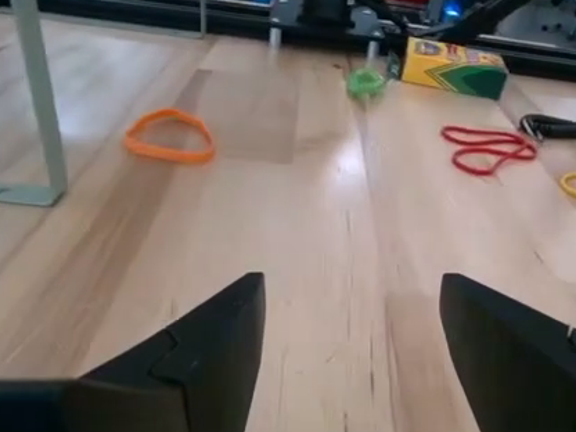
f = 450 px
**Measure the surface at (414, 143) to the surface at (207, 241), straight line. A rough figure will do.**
about 18 centimetres

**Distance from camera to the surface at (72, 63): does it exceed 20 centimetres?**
yes

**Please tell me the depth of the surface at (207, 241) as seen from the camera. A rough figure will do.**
about 21 centimetres

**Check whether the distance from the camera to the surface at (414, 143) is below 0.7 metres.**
yes

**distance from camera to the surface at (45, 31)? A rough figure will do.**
about 45 centimetres

